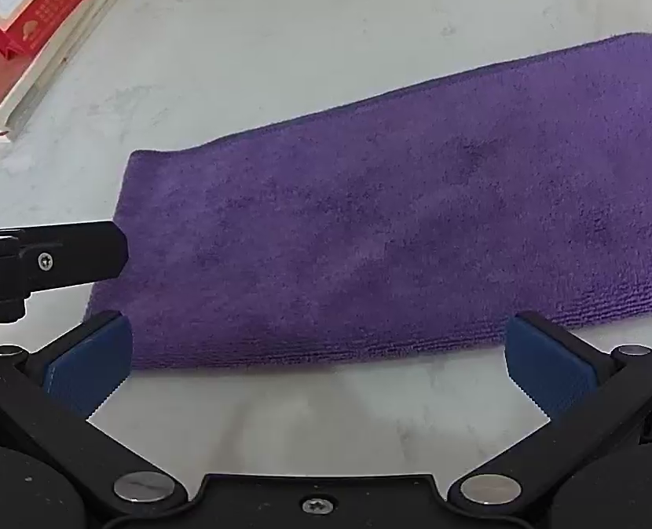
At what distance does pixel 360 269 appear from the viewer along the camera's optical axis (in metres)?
0.270

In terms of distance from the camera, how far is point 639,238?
0.712 ft

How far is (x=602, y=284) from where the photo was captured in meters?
0.216

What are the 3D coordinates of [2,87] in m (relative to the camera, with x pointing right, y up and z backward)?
(-0.348, 0.179, -0.540)

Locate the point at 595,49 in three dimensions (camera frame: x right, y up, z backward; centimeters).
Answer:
(14.5, 11.0, -27.4)

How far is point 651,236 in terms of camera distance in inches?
8.44

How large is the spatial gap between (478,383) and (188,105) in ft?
0.978

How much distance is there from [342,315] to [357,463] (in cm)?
6.8

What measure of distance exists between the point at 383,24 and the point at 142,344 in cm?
25.2

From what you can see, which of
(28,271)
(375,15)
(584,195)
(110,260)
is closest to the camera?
(28,271)

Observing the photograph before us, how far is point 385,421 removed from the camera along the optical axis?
22.9cm

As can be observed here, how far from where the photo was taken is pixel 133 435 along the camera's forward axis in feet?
0.898

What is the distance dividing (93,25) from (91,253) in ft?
1.661

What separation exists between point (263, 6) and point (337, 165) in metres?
0.214

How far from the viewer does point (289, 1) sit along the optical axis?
43.1cm

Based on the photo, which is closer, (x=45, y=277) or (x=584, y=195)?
(x=45, y=277)

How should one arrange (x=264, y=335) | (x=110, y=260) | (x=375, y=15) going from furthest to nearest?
1. (x=375, y=15)
2. (x=264, y=335)
3. (x=110, y=260)

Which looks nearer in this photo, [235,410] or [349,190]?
[235,410]

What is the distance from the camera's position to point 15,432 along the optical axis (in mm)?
71

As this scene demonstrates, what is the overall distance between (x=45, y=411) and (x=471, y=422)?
17.4 centimetres

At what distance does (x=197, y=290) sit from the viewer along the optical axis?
0.306 metres

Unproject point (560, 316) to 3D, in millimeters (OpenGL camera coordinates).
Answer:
(91, -23, -218)

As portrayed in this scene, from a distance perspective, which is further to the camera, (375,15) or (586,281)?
(375,15)
